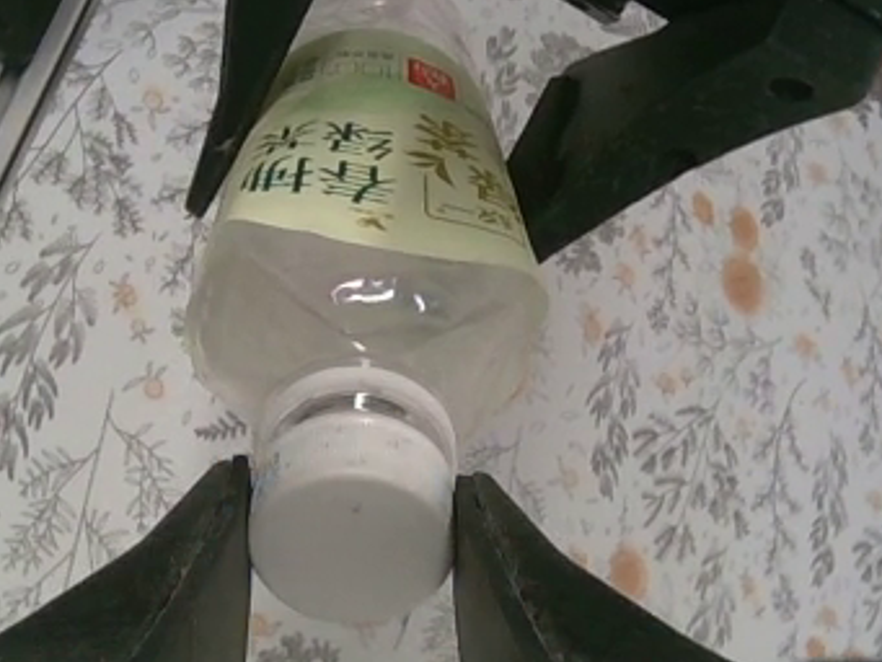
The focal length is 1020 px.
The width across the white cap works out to 2.7 centimeters.
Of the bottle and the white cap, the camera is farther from the bottle.
